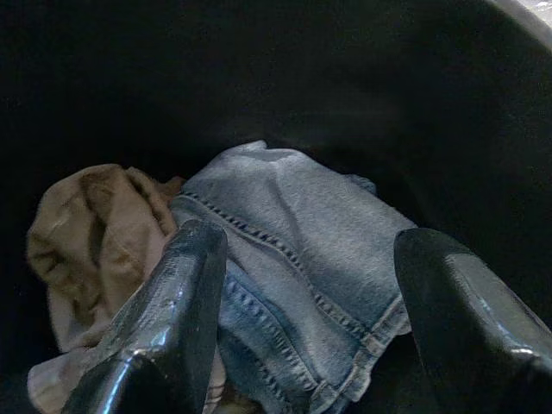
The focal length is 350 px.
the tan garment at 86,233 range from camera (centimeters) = 21.4
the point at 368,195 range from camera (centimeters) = 28.2
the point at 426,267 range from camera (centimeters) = 8.1
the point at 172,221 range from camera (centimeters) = 23.9
